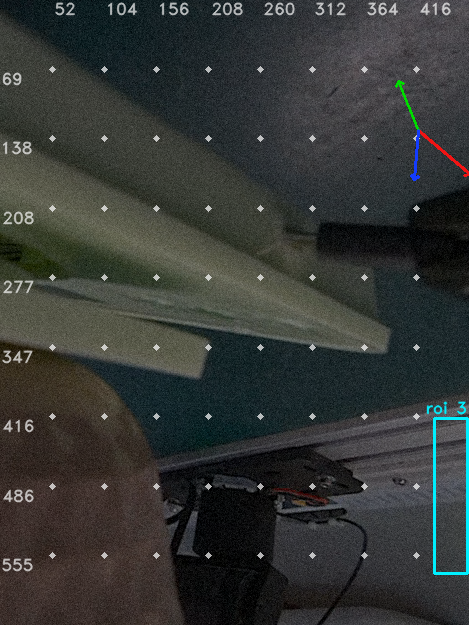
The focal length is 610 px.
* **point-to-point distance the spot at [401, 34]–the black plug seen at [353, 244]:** 14.1 centimeters
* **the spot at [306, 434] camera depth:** 49.1 centimeters
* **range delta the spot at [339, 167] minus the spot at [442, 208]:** 16.9 centimeters
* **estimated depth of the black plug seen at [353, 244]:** 9.9 centimeters
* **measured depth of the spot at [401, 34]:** 20.9 centimeters
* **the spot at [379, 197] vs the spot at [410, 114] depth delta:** 3.7 centimeters
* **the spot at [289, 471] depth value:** 53.3 centimeters
